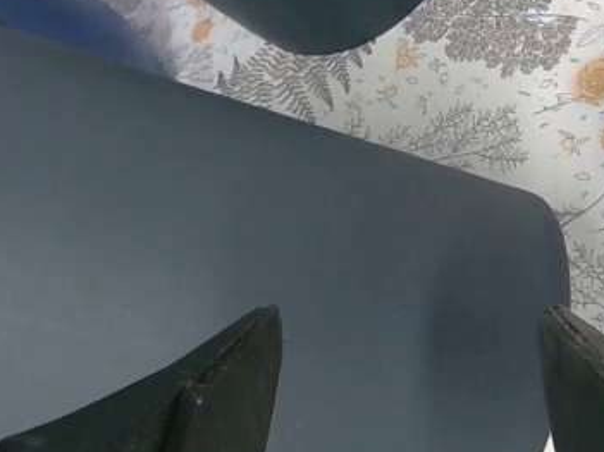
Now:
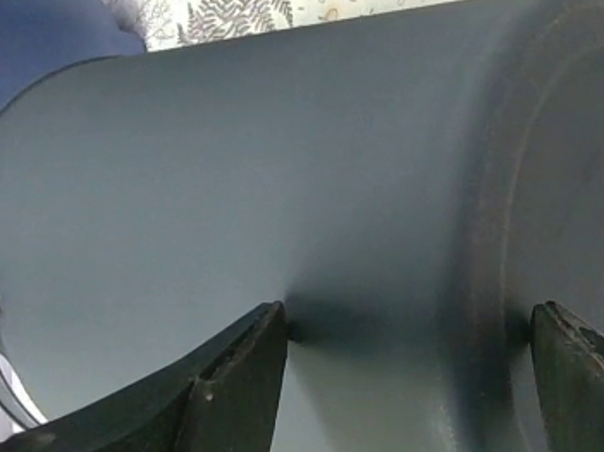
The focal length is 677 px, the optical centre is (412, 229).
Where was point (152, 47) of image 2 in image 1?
[181, 83]
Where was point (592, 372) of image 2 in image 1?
on the gripper
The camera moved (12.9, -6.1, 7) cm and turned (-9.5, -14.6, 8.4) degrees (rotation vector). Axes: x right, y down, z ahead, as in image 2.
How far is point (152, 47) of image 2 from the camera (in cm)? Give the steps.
Same point in image 1: (181, 83)
Lens distortion: small
With the camera's turn undone = (181, 83) rotated by (9.5, 14.6, -8.4) degrees = (329, -5)
Shift in x = 329 - 152 = 177 px
Pixels from centre = 329 - 412 = -83 px
Depth = (focal length × move right - pixels from centre × move ahead) / shift = (677 × 12.9 - (-83) × 7) / 177 = (8733.3 - (-581)) / 177 = 9314.3 / 177 = 52.6 cm
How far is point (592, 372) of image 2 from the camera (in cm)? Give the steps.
Same point in image 1: it moves with the camera, so can't triangulate
Depth ≈ 10.1 cm
